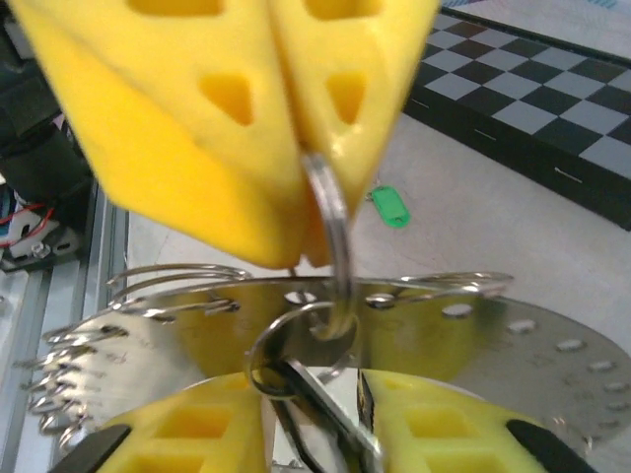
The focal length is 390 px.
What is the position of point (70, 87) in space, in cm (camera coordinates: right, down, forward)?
(-2.5, -1.6, 4.0)

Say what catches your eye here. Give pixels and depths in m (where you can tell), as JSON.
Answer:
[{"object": "green key", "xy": [391, 207], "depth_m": 0.331}, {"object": "keyring", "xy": [467, 283]}, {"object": "dark key", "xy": [320, 408], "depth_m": 0.082}, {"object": "chessboard", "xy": [532, 89], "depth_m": 0.370}]

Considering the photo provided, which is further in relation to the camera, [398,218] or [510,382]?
[398,218]

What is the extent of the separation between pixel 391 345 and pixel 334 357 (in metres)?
0.013

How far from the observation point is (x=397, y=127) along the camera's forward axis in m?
0.415

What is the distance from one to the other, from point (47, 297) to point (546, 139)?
42.4 centimetres

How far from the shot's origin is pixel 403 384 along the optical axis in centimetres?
7.8

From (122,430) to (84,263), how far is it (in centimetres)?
30.6

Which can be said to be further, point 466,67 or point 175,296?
point 466,67

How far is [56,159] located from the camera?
1.105ft

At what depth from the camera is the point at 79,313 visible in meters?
0.290

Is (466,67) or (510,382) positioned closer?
(510,382)

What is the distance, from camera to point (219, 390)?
0.076 m

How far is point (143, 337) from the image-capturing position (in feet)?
0.295

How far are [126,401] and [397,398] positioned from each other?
75 mm

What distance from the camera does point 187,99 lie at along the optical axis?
0.123 feet

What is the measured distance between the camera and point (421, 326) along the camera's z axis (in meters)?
0.085

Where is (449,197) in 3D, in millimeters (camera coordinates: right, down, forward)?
(121, -35, 339)
